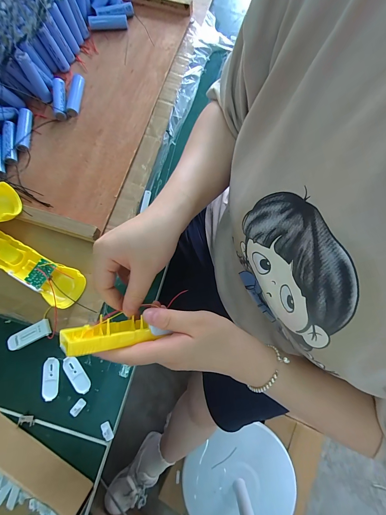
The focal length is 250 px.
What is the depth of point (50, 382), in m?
0.319
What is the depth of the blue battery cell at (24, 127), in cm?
38.8
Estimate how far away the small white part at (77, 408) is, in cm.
31.5
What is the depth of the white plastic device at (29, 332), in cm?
32.7
